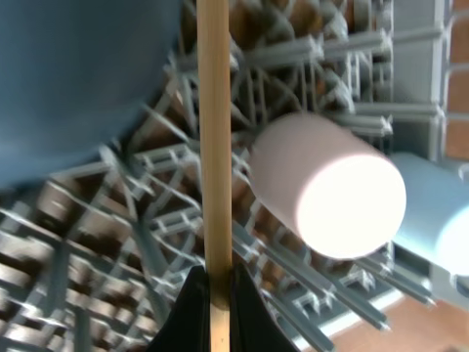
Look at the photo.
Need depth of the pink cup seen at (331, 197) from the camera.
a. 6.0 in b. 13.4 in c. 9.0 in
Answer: a
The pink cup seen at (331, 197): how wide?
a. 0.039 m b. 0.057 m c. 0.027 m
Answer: b
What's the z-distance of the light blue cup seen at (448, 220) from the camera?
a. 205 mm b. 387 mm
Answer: a
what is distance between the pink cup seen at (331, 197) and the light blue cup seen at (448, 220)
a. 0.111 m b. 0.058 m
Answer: a
